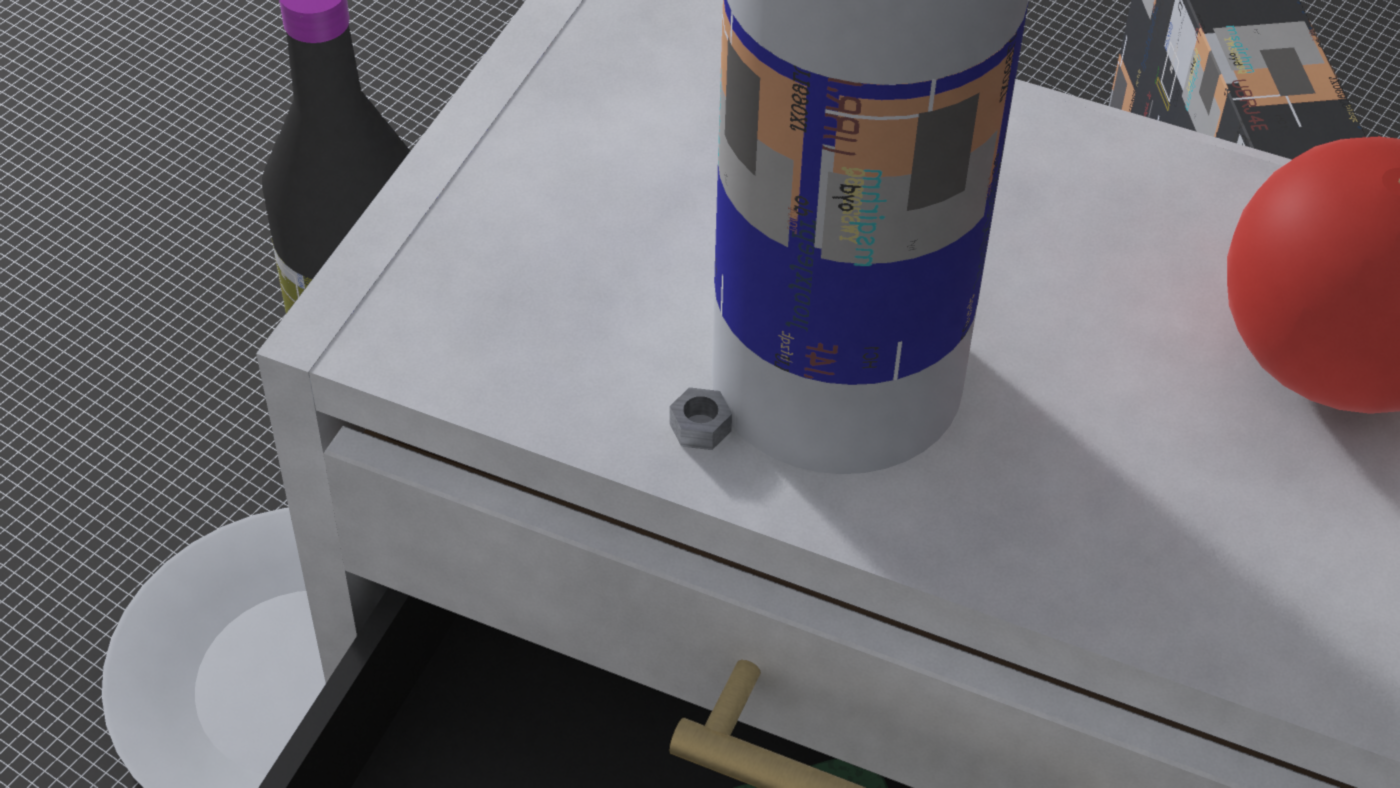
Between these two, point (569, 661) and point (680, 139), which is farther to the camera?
point (569, 661)

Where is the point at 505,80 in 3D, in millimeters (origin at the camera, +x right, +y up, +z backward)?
(-66, 107, -741)

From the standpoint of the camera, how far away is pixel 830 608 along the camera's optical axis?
2.055 ft

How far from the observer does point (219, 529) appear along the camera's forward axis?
1.131 metres

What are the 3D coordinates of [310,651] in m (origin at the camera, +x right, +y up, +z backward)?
(-0.198, -0.131, -1.104)

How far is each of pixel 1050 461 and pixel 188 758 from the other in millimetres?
568

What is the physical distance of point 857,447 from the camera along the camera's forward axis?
2.047 feet

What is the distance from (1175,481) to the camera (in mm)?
633

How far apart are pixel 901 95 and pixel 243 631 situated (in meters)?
0.681

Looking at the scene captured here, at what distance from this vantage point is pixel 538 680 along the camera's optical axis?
0.779 m

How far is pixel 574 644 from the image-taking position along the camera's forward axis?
681mm

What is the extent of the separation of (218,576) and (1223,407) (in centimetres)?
62.7

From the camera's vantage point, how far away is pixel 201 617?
1110 millimetres

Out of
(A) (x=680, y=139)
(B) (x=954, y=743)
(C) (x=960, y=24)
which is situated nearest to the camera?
(C) (x=960, y=24)

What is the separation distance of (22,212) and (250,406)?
0.712 feet

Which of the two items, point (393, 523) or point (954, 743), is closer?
point (954, 743)

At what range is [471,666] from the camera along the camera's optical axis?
782mm

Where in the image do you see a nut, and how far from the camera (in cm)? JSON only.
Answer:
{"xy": [700, 406], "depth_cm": 64.4}
